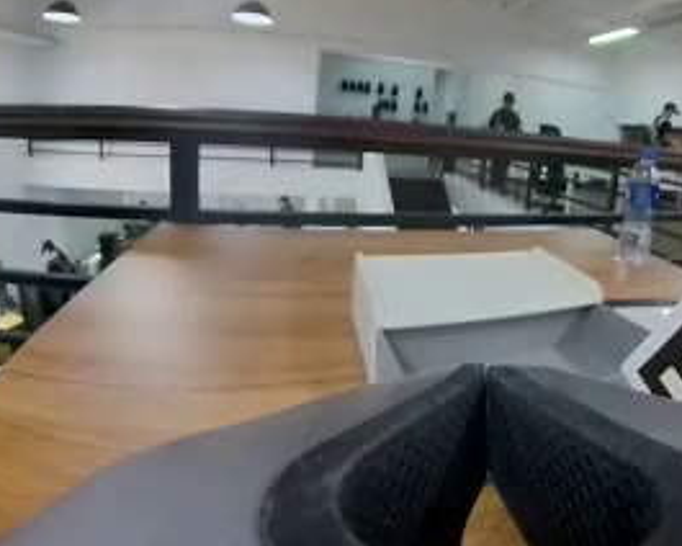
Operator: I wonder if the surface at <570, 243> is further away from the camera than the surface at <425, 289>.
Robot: Yes
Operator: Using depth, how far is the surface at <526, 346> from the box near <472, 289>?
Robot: 8.1 cm
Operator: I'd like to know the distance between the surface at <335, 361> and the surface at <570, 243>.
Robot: 64.1 cm
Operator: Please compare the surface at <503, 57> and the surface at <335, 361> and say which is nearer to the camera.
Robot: The surface at <335, 361>
